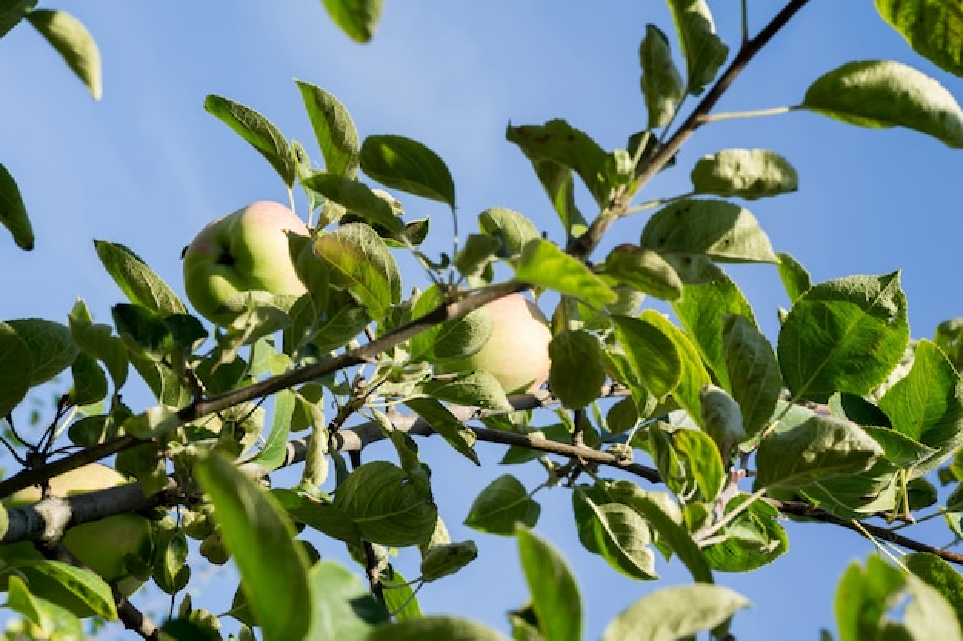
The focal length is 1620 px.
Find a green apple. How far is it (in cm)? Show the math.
Pixel: (242, 260)
Edges: (191, 302), (296, 215)
Size in pixels = sqrt((296 - 191)^2 + (302 - 215)^2) = 136 px
True size ≈ 8.1 cm
Distance from the camera = focal length * true size / size in pixels = 1620 * 8.1 / 136 = 96.5 cm
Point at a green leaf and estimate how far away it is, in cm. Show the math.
Pixel: (706, 234)
Edges: (645, 228), (768, 240)
Size in pixels = sqrt((768 - 645)^2 + (240 - 228)^2) = 124 px
True size ≈ 5.6 cm
Distance from the camera = focal length * true size / size in pixels = 1620 * 5.6 / 124 = 73.2 cm
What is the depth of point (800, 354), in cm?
87.7
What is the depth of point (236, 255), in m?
0.96
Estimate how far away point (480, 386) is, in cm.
90.6
